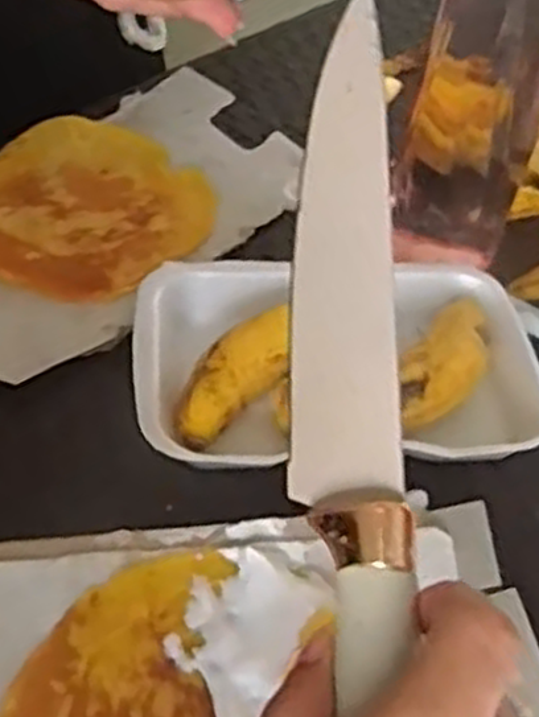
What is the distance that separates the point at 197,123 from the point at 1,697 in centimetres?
35.2

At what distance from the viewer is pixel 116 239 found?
1.638 feet

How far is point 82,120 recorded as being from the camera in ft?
1.840

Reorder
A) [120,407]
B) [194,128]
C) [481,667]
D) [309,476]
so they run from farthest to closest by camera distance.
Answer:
1. [194,128]
2. [120,407]
3. [309,476]
4. [481,667]

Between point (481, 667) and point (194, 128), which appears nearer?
point (481, 667)

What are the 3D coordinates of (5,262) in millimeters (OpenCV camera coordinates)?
(-135, -50, 482)

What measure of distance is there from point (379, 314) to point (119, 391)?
0.174 m

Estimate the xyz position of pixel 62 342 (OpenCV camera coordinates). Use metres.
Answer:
(-0.098, -0.008, 0.449)

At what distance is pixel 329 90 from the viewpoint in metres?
0.311

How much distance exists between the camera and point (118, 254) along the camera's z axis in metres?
0.491

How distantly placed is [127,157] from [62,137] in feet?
0.136

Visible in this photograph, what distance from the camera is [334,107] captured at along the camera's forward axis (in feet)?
1.012

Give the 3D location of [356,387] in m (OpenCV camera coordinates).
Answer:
(0.025, 0.008, 0.285)

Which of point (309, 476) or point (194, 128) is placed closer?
point (309, 476)

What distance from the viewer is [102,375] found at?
1.430 feet

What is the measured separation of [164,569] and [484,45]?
269 millimetres

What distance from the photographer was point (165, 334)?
1.485 feet

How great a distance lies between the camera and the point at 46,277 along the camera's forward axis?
47.8cm

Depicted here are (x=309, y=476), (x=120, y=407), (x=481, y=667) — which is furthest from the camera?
(x=120, y=407)

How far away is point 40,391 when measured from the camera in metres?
0.430

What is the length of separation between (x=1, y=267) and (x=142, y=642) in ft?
0.701
